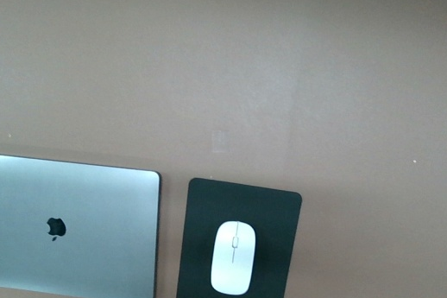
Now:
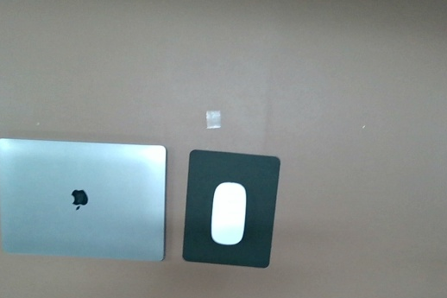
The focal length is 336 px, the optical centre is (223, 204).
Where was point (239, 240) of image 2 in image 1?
[245, 291]
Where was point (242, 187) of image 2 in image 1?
[252, 228]
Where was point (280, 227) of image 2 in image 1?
[296, 278]
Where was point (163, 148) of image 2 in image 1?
[156, 174]
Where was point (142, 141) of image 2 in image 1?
[132, 163]
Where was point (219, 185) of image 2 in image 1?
[223, 223]
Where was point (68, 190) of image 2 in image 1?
[43, 217]
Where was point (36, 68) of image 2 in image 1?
[7, 68]
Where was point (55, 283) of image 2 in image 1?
out of view
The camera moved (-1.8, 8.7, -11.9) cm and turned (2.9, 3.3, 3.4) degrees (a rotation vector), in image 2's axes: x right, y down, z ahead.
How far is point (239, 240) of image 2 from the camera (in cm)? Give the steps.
Match in image 1: (245, 291)
Lens distortion: small
Corrected for the turn = (245, 291) rotated by (-2.9, -3.3, -3.4) degrees = (231, 308)
Disparity in y = 308 - 240 = 68 px
Pixels from centre = 308 - 204 = 104 px
Depth = (focal length * move down - pixels from centre * move ahead) / disparity = (336 * 8.7 - 104 * (-11.9)) / 68 = (2923.2 - (-1237.6)) / 68 = 4160.8 / 68 = 61.2 cm
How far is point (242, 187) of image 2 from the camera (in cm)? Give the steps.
Match in image 1: (252, 228)
Lens distortion: small
Corrected for the turn = (252, 228) rotated by (-2.9, -3.3, -3.4) degrees = (235, 244)
Disparity in y = 244 - 187 = 57 px
Pixels from centre = 244 - 204 = 40 px
Depth = (focal length * move down - pixels from centre * move ahead) / disparity = (336 * 8.7 - 40 * (-11.9)) / 57 = (2923.2 - (-476)) / 57 = 3399.2 / 57 = 59.6 cm
